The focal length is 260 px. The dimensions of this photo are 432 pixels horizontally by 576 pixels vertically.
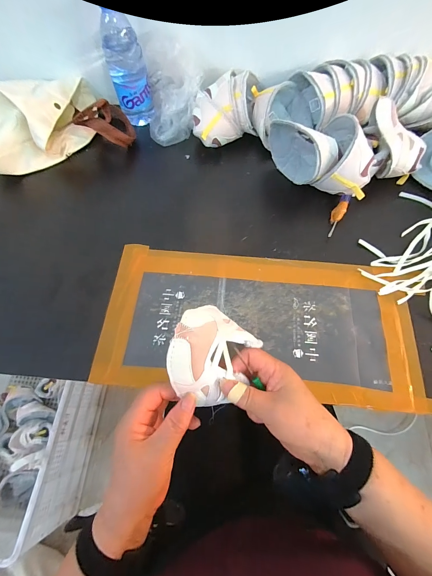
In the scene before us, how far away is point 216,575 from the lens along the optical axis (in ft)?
0.732

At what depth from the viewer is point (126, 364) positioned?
0.367m

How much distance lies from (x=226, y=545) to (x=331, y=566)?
97 mm

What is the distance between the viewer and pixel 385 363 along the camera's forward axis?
0.355 m

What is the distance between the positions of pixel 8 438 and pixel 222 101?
1230 millimetres

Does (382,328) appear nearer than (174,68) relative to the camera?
Yes

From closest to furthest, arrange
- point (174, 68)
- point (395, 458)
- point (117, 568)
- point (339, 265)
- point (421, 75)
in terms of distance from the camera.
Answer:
1. point (117, 568)
2. point (339, 265)
3. point (421, 75)
4. point (174, 68)
5. point (395, 458)

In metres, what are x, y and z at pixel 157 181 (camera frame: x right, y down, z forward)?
(-0.122, -0.221, 0.549)

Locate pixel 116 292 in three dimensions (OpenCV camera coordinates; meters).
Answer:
(-0.155, 0.007, 0.412)

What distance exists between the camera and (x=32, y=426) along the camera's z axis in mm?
942

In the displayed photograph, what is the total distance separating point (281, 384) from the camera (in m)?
0.275

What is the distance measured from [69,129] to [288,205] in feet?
1.510

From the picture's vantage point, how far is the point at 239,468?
39.0cm

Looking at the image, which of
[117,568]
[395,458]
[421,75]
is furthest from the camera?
[395,458]

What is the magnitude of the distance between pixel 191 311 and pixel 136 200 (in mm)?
350

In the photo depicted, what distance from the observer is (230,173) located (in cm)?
55.8

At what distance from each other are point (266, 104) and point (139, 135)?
0.265 m

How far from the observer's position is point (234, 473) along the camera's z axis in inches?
15.19

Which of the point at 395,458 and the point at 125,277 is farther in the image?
the point at 395,458

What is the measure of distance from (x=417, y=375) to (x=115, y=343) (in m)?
0.408

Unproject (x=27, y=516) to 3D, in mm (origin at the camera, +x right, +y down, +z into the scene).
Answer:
(-471, 571, 660)

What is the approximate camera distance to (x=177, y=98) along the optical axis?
518mm

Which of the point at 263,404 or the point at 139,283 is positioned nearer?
the point at 263,404
